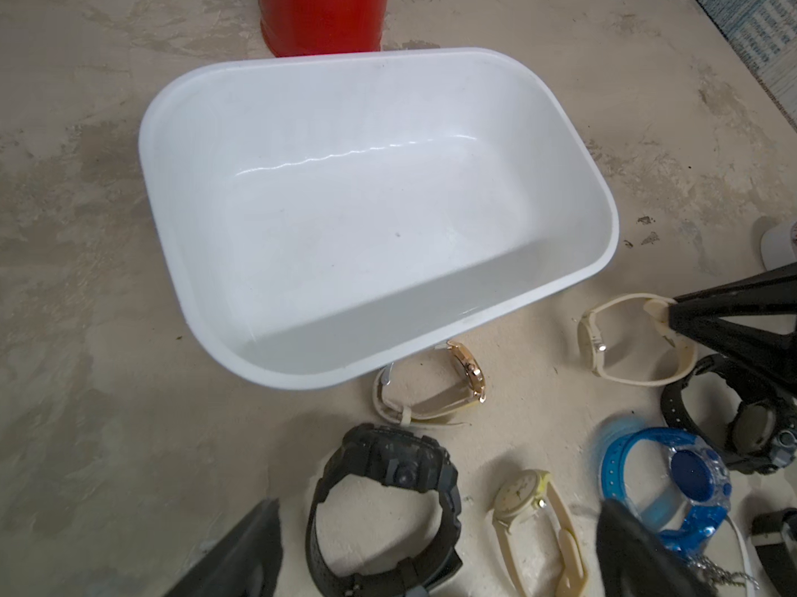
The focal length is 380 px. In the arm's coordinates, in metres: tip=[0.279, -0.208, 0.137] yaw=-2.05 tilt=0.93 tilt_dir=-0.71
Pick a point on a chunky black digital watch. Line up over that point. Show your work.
Chunky black digital watch: pixel (392, 464)
Going straight down, the gripper lands at: (376, 500)
Error right in the picture ~ -0.002 m
Error up in the picture ~ 0.014 m
Picture right, in the arm's axes = (cos(yaw), sin(yaw)) = (cos(-2.05), sin(-2.05)) = (-0.461, -0.887)
Picture up, in the arm's axes = (-sin(yaw), cos(yaw)) = (0.887, -0.461)
Move = error right * picture right + error up * picture up = -0.002 * (-0.461, -0.887) + 0.014 * (0.887, -0.461) = (0.013, -0.005) m
Goal = tip + move = (0.279, -0.208) + (0.013, -0.005) = (0.292, -0.213) m
Distance to move = sqrt(0.013**2 + (-0.005)**2) = 0.014 m
Lined up to begin with (within 0.02 m)? 0.014 < 0.02, so yes
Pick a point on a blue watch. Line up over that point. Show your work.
Blue watch: pixel (690, 476)
Going straight down, the gripper lands at: (376, 500)
Error right in the picture ~ 0.196 m
Error up in the picture ~ 0.009 m
Picture right, in the arm's axes = (cos(yaw), sin(yaw)) = (cos(-2.05), sin(-2.05)) = (-0.461, -0.887)
Picture up, in the arm's axes = (-sin(yaw), cos(yaw)) = (0.887, -0.461)
Move = error right * picture right + error up * picture up = 0.196 * (-0.461, -0.887) + 0.009 * (0.887, -0.461) = (-0.082, -0.178) m
Goal = tip + move = (0.279, -0.208) + (-0.082, -0.178) = (0.197, -0.386) m
Distance to move = sqrt((-0.082)**2 + (-0.178)**2) = 0.196 m
Lined up to begin with (within 0.02 m)? 0.196 >= 0.02, so no
